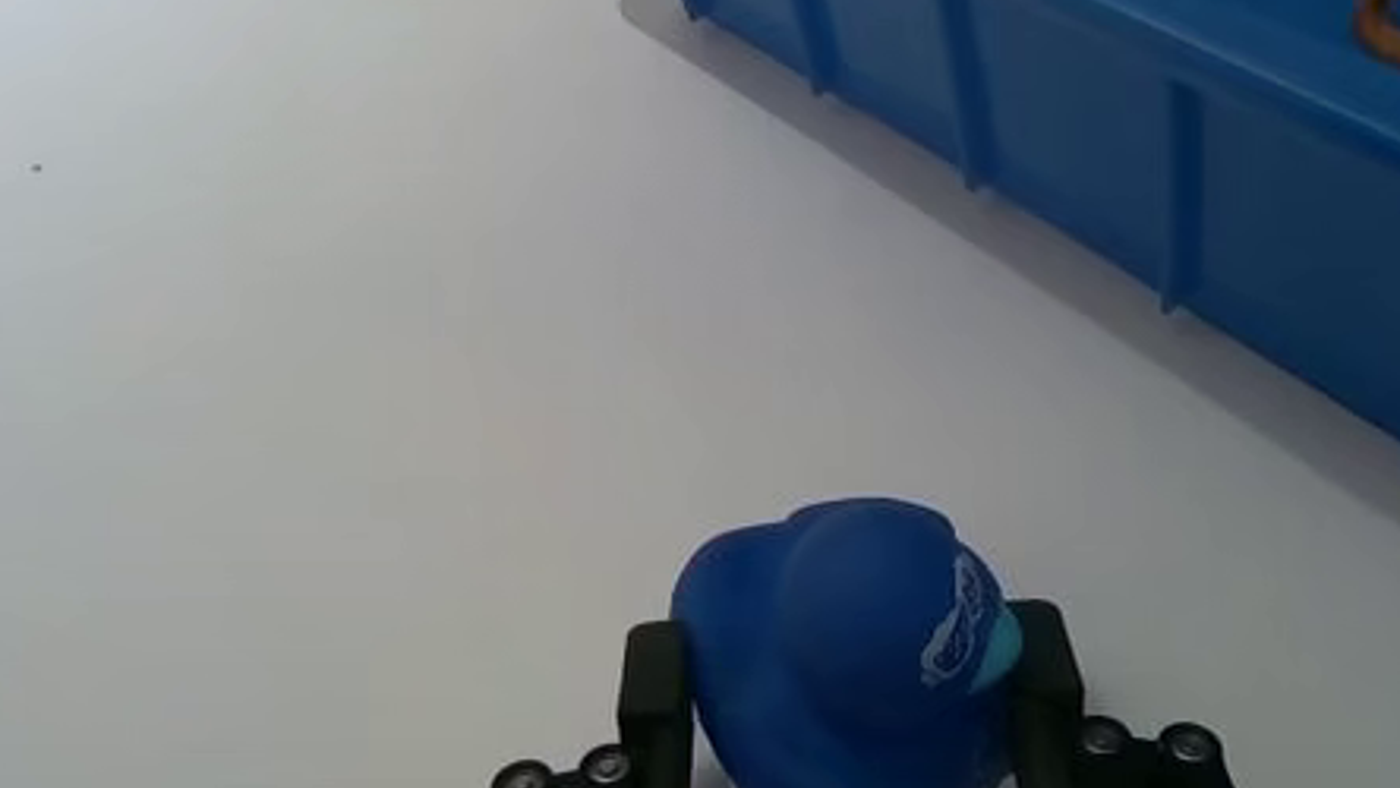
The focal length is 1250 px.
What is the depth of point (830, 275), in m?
0.24
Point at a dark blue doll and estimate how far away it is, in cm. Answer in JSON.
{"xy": [852, 635], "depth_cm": 15.0}
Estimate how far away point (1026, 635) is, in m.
0.17
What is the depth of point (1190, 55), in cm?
15.9
